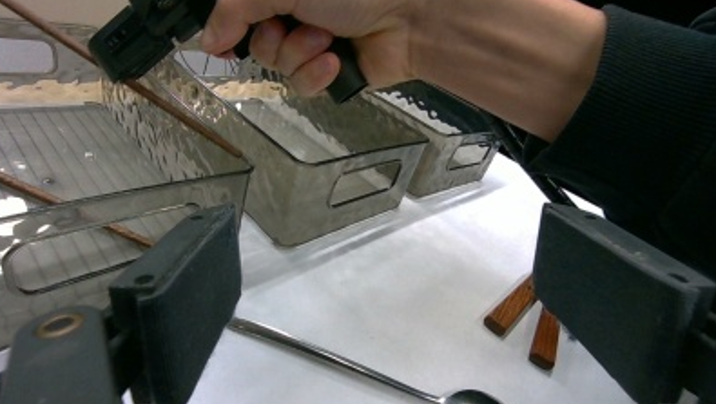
### what is distance of the metal spoon at pixel (354, 365) to the camera
Options: 0.226 meters | 0.076 meters | 0.109 meters | 0.157 meters
0.226 meters

### How far does the spot at (107, 270) lie from the point of view of this shot?
Options: 0.197 meters | 0.430 meters
0.197 meters

### What's the straight distance from the spot at (287, 100) over to the metal spoon at pixel (354, 365)?
Options: 0.178 meters | 0.085 meters | 0.369 meters
0.369 meters

### Tell me the distance between the camera and the spot at (519, 230).
Options: 0.426 meters | 0.818 meters | 0.222 meters
0.426 meters

### Would the spot at (287, 100) be farther from the viewpoint than the spot at (225, 189)?
Options: No | Yes
Yes

### Work out how far the spot at (664, 75) is from the camera's viewpoint.
Options: 0.244 meters | 0.654 meters | 0.149 meters | 0.400 meters
0.149 meters

